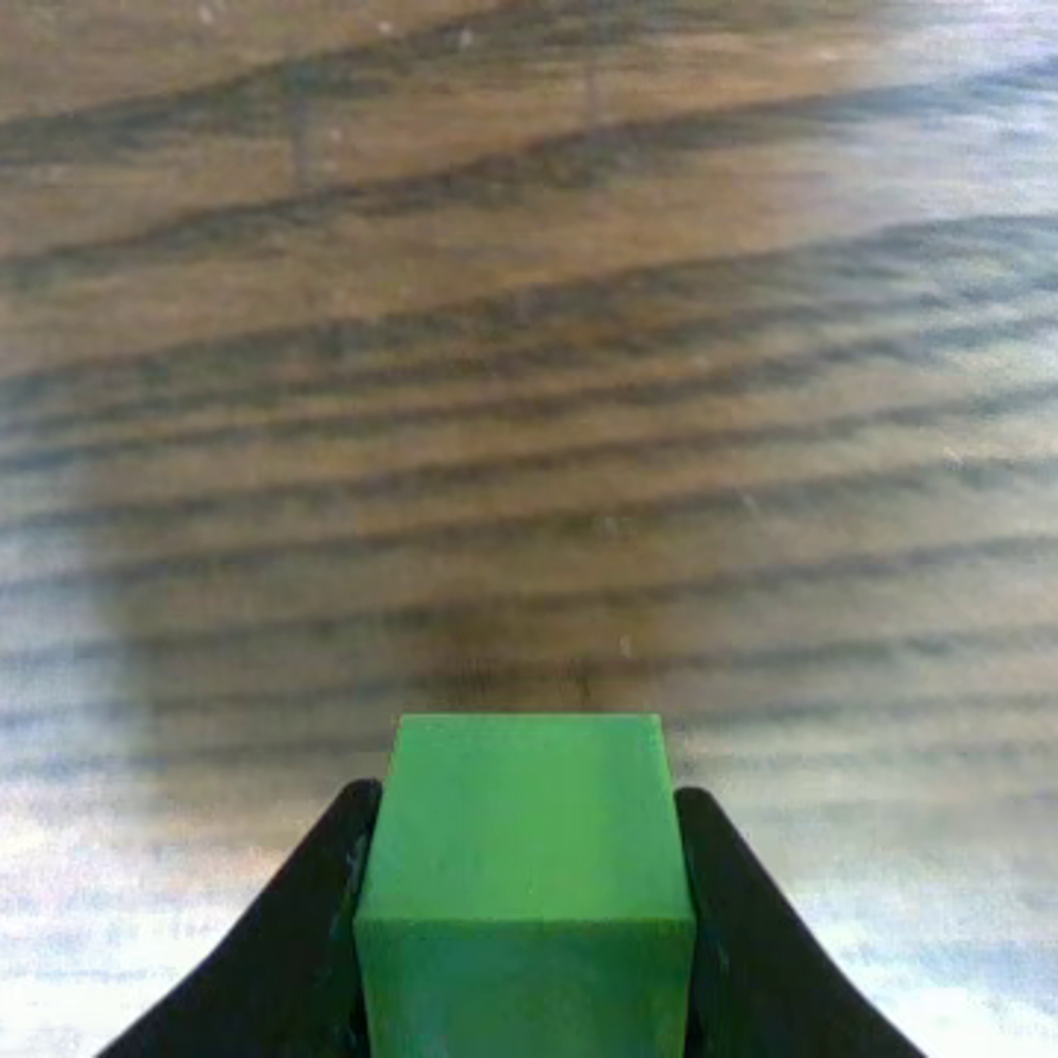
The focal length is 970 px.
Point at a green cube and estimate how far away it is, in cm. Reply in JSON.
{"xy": [527, 912], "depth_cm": 7.5}
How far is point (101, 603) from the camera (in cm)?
10.5
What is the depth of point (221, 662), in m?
0.108
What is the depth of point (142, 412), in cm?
9.5
